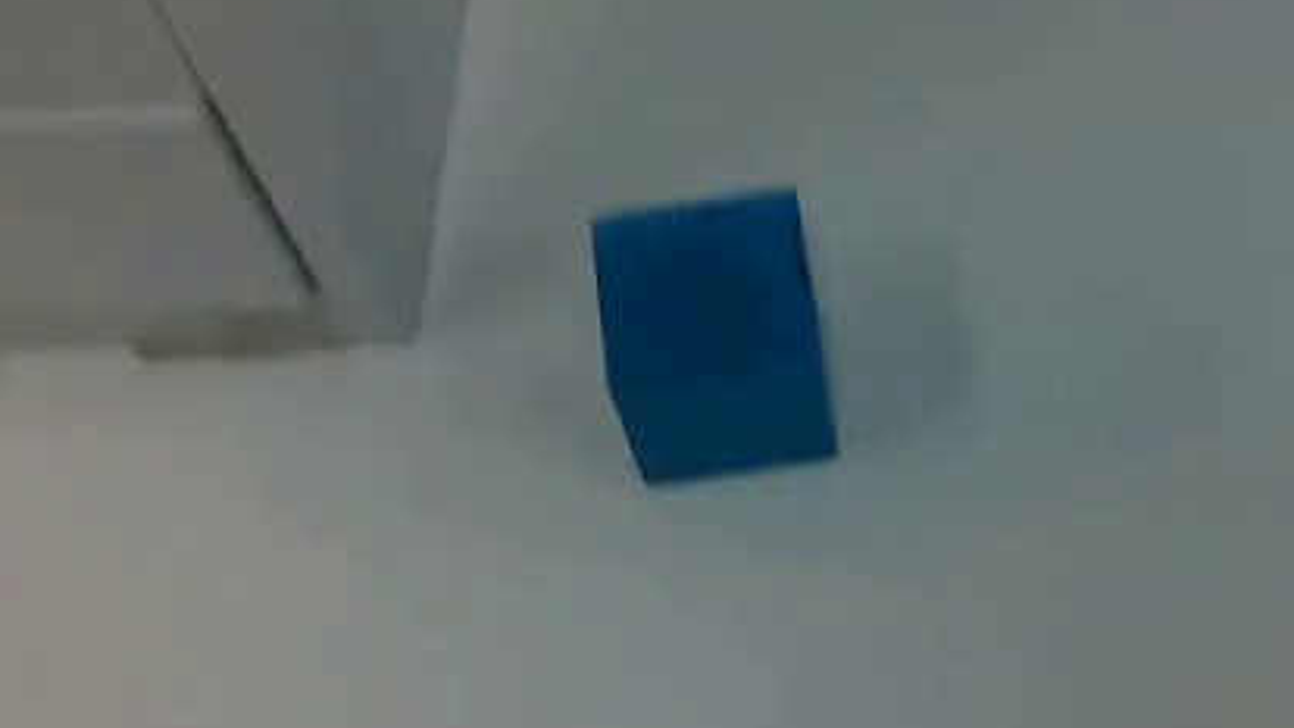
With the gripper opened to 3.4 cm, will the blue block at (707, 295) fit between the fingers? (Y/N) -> N
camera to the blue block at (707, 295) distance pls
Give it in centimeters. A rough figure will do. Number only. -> 43
